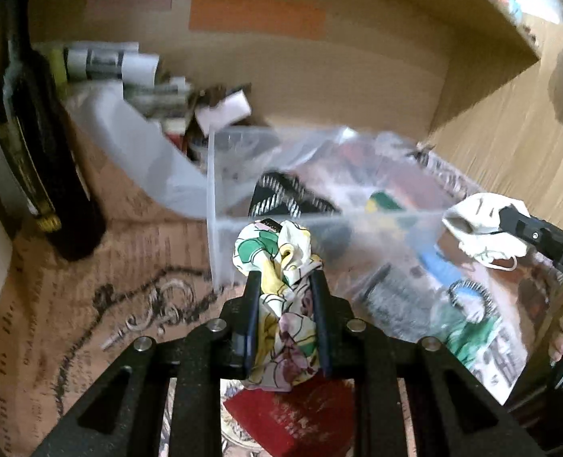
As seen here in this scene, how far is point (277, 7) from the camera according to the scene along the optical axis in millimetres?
254

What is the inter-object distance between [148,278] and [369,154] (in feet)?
1.064

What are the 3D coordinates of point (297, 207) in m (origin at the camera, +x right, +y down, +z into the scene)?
(0.014, -0.019, 0.218)

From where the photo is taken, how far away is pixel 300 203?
8.88 inches

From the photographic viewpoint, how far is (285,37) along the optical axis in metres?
0.293

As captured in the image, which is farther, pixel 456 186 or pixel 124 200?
pixel 456 186

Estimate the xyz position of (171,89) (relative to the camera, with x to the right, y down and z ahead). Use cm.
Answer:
(-12.8, -15.7, 23.0)

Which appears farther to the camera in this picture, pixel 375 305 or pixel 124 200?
pixel 124 200

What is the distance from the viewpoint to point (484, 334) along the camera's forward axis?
0.158 metres

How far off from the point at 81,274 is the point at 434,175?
0.605 m

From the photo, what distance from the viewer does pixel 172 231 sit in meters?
0.236

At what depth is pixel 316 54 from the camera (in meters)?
0.323

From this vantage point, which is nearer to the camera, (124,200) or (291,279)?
(291,279)

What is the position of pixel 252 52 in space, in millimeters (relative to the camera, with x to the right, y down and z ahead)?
(-45, -265, 302)

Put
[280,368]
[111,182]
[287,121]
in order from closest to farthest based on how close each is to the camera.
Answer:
[280,368]
[111,182]
[287,121]

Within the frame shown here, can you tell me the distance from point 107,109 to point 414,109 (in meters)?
0.544

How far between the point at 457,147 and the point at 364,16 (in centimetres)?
32.4

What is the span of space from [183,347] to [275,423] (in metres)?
0.101

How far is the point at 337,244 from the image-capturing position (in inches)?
7.73

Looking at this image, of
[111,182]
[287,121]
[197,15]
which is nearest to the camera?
[111,182]

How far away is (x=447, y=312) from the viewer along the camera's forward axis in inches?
6.63

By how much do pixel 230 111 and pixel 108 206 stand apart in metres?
0.194

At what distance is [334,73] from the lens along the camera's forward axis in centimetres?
35.3
